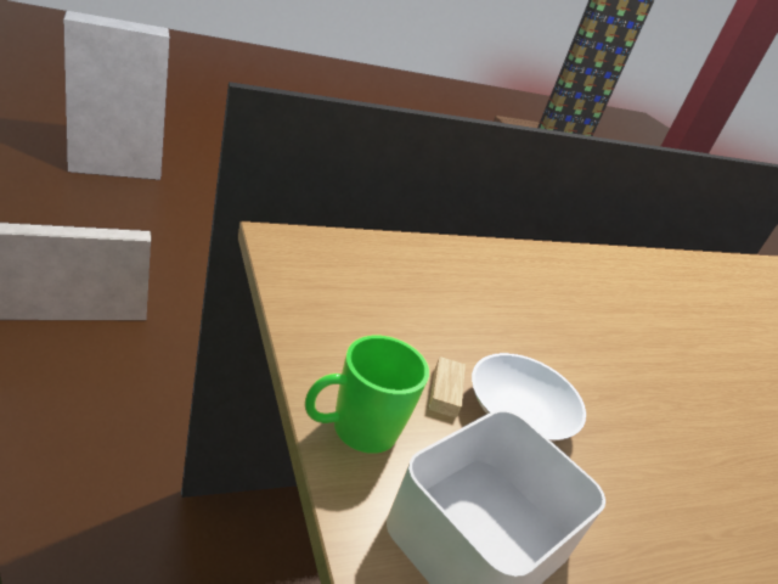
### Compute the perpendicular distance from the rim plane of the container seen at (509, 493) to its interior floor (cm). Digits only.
7.3

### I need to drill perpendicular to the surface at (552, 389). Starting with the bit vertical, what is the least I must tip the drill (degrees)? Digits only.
46

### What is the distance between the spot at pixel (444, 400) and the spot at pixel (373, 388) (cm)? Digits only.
14.2

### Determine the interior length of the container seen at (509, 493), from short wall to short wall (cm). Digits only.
14.5

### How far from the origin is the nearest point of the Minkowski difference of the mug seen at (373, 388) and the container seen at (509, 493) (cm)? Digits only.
4.8

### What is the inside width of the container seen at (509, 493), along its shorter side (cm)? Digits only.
12.2

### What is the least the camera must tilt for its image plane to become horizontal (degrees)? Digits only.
57

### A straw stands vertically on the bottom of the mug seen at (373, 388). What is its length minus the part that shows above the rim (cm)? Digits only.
8.5

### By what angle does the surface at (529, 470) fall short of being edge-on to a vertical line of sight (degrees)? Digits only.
0

